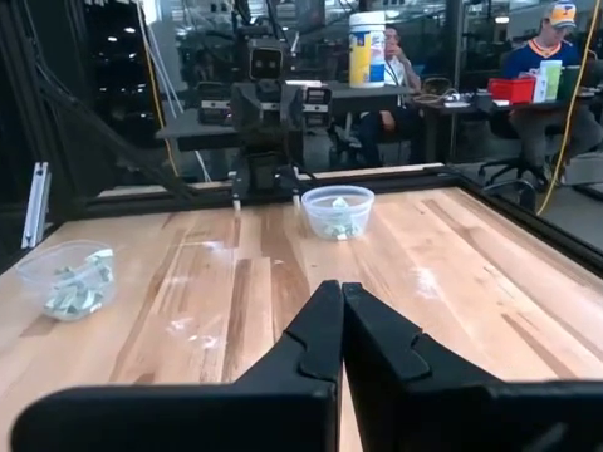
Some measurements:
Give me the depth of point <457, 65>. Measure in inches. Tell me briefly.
Measured from the camera, point <457, 65> is 138.3 inches away.
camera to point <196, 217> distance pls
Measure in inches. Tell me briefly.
From the lens, point <196, 217> is about 27.5 inches away.
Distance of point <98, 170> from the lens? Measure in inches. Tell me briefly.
The camera is separated from point <98, 170> by 31.5 inches.
